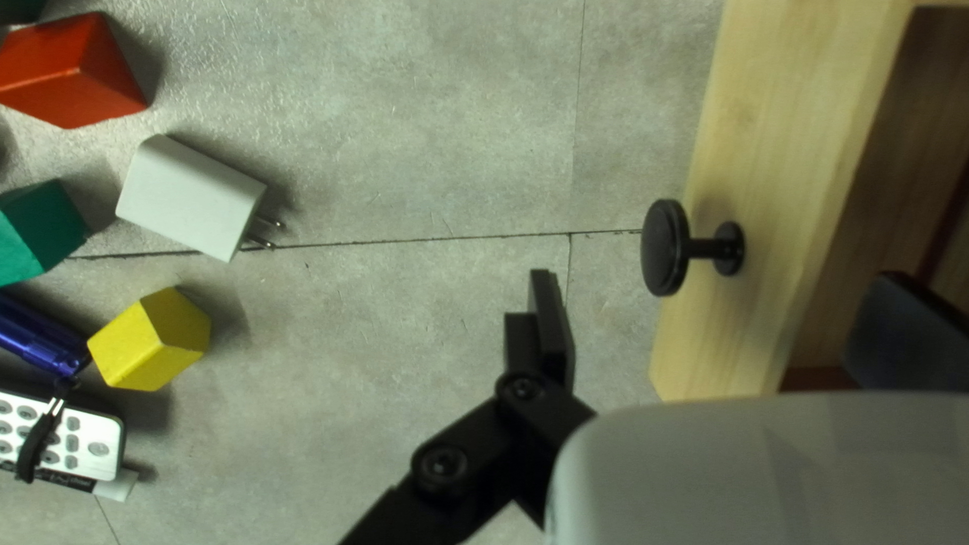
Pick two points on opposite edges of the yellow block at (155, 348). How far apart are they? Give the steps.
Real span ~ 4.1 cm
Edge pixels: (126, 309), (176, 375)
Span in the image = sqrt((176 - 126)**2 + (375 - 309)**2) = 83 px
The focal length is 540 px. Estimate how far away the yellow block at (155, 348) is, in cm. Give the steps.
Depth = focal length * real span / span in the image = 540 * 4.1 / 83 = 26.7 cm
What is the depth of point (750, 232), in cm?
15.9
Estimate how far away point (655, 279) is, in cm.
16.8
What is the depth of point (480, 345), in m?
0.327
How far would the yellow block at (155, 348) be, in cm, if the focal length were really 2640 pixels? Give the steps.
Depth = focal length * real span / span in the image = 2640 * 4.1 / 83 = 130.4 cm
